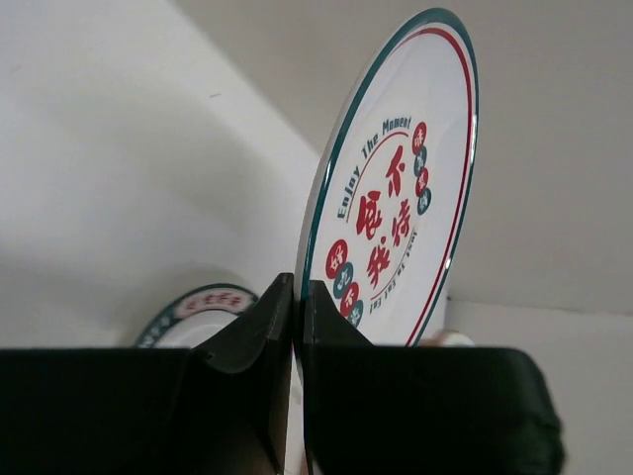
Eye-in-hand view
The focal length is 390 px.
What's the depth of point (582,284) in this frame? 0.754 m
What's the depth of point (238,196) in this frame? 0.419 m
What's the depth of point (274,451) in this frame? 0.079 m
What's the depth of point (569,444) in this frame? 0.811 m
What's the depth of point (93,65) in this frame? 0.296 m
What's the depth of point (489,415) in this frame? 0.030 m
